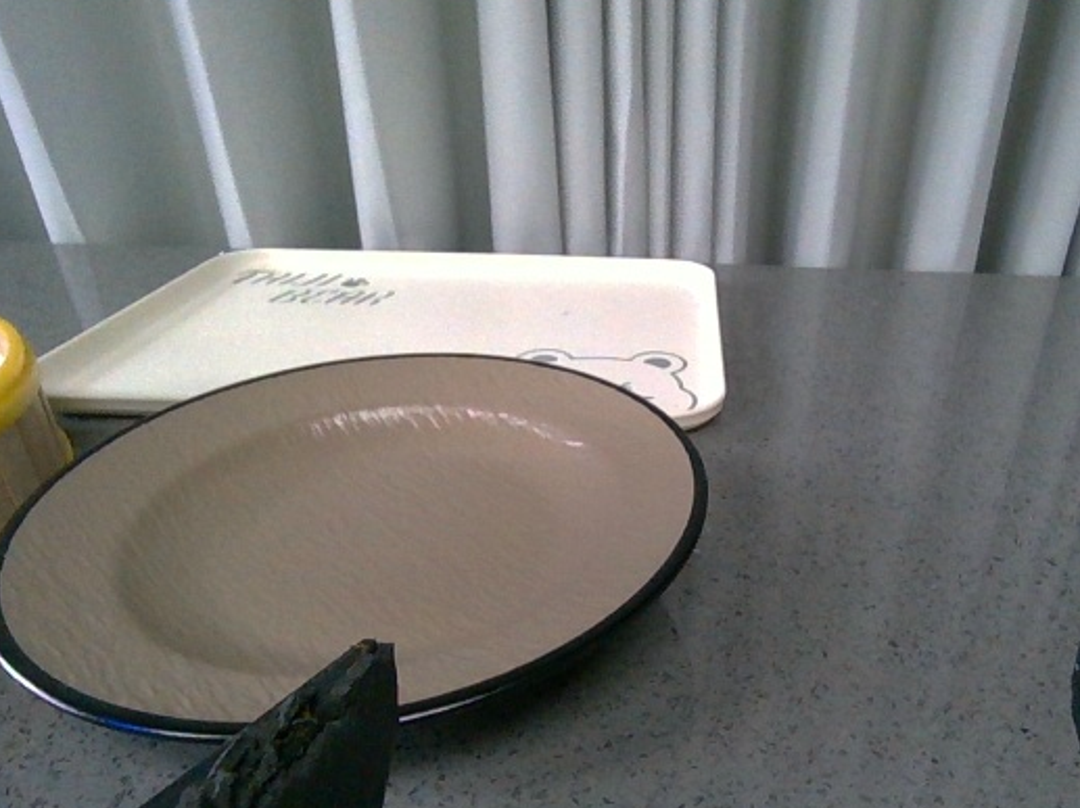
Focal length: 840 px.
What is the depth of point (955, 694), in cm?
27.4
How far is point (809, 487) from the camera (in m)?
0.39
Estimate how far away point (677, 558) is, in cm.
25.1
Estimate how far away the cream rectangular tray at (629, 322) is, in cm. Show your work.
Physical size ≈ 39.2 cm
Edges: (91, 329), (720, 343)
Apparent size = √((720 − 91)² + (343 − 329)²) = 629 px
Depth = focal length × physical size / apparent size = 840 × 39.2 / 629 = 52.3 cm
